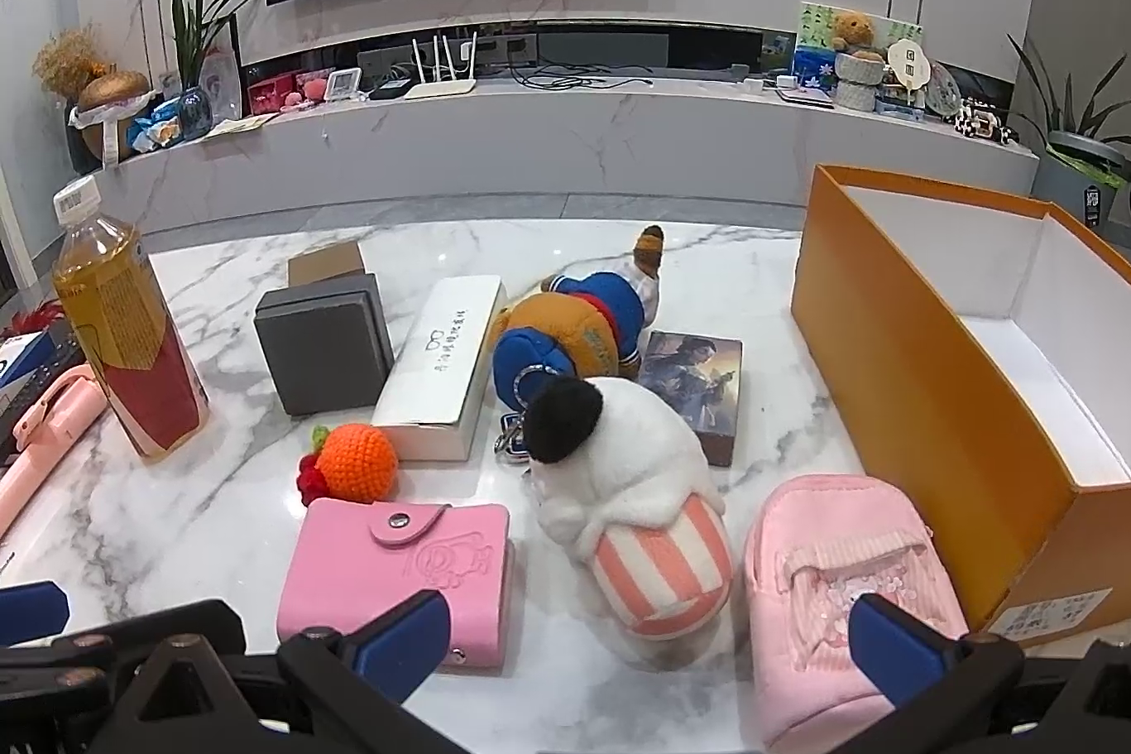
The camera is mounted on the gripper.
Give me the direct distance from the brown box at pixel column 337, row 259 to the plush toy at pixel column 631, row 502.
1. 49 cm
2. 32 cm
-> 2. 32 cm
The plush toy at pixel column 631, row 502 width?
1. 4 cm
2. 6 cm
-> 2. 6 cm
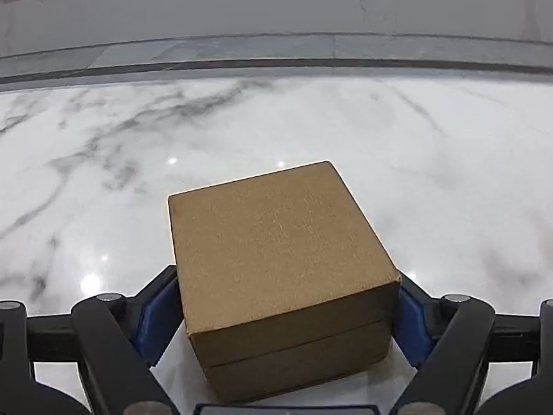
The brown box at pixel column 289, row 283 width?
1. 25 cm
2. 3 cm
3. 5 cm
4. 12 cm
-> 3. 5 cm
